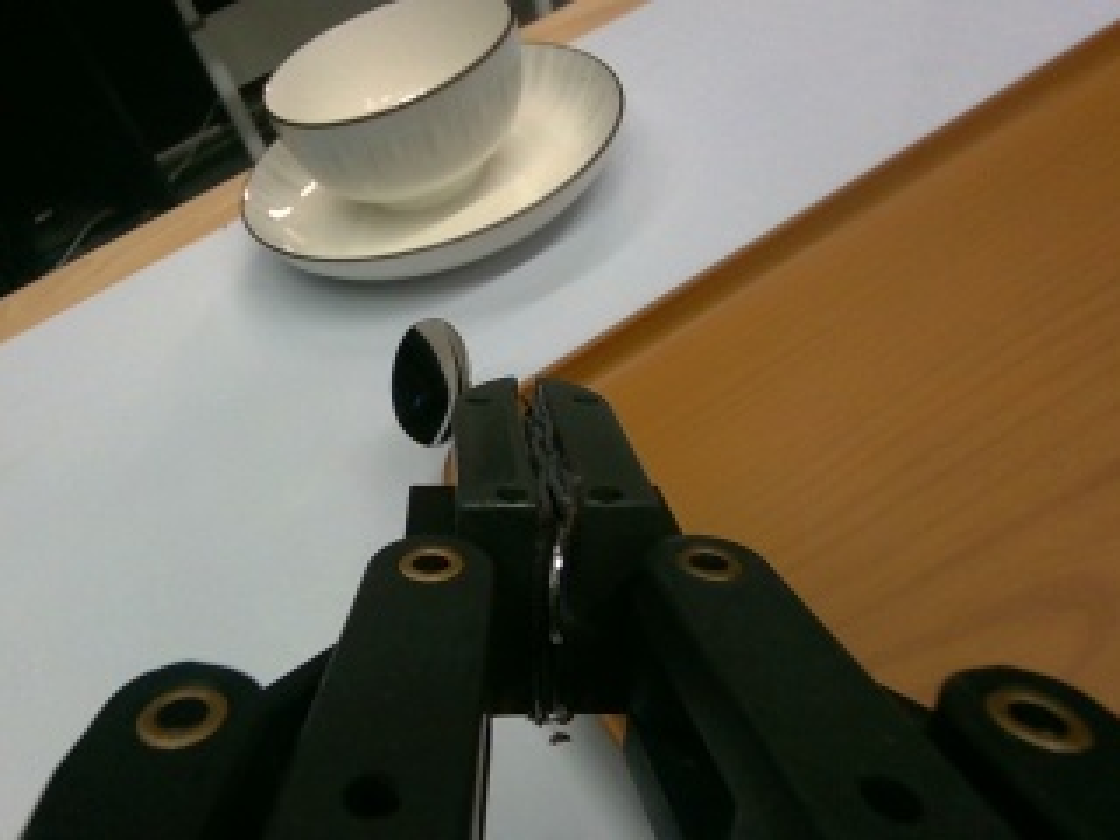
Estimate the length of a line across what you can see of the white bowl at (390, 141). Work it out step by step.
True size ≈ 11.1 cm
Edges: (267, 103), (516, 103)
Size in the image = 516 - 267 = 249 px
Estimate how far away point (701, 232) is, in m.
0.30
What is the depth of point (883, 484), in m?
0.21
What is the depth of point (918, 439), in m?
0.22
